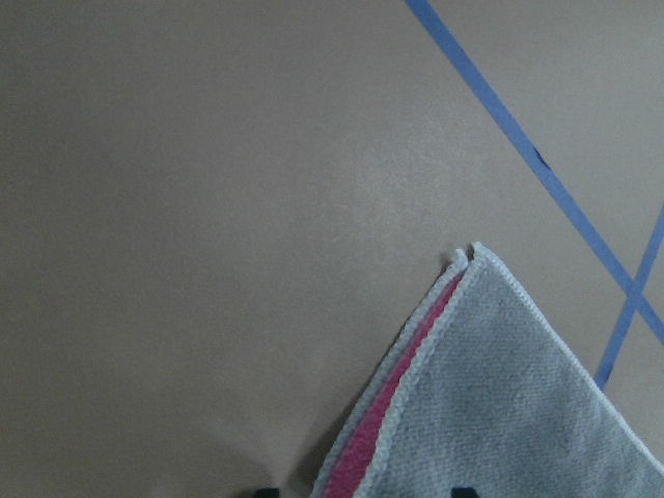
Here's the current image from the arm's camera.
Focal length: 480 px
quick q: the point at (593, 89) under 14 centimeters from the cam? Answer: no
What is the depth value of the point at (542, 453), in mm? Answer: about 206 millimeters
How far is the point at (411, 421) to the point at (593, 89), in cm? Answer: about 19.7 centimeters
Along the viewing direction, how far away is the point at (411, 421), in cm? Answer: about 17.4 centimeters
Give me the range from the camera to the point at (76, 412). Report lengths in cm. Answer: about 12.9 centimeters
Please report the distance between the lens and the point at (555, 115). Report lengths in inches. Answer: about 9.2 inches
